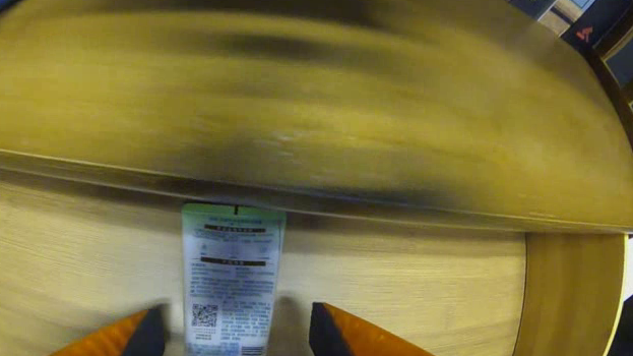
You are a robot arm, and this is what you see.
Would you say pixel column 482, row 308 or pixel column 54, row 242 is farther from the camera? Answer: Pixel column 482, row 308
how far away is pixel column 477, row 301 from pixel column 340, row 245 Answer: Approximately 12.8 cm
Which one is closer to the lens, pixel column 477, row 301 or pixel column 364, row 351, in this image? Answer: Pixel column 364, row 351
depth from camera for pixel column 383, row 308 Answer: Approximately 18.7 cm
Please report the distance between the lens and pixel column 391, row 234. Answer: Approximately 20.1 cm
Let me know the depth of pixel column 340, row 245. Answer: Approximately 18.7 cm
